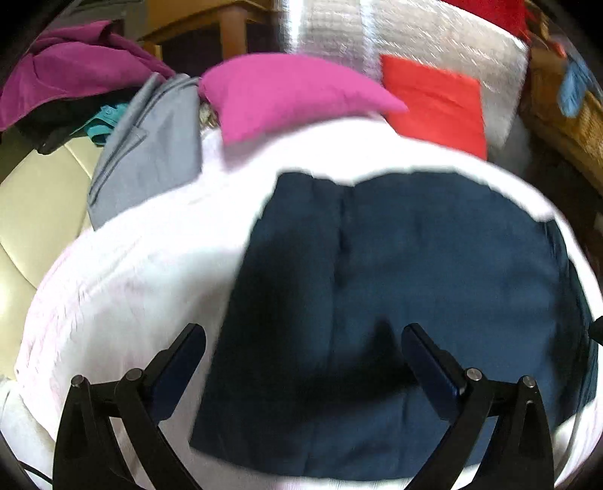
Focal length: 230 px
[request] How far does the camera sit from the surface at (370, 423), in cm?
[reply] 10.2cm.
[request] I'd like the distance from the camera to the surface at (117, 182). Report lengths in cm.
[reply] 33.0cm.
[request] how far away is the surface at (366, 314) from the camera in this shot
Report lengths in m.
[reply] 0.141m.
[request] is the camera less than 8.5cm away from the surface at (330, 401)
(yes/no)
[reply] No.
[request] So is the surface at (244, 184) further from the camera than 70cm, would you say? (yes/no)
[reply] No.
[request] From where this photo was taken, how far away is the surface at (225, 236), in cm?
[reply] 27.7cm.
